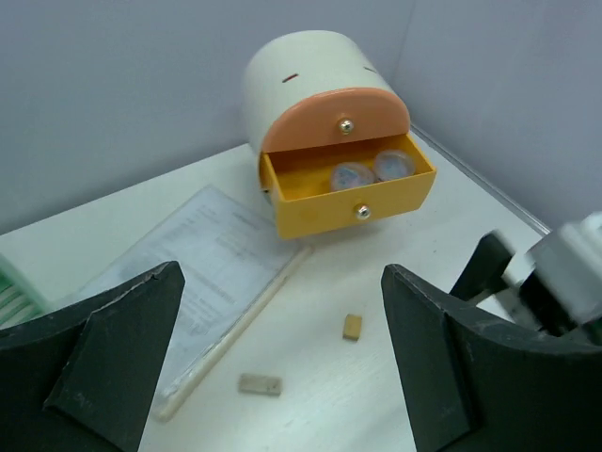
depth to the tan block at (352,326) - 53.3 cm.
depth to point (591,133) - 59.4 cm.
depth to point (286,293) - 57.1 cm.
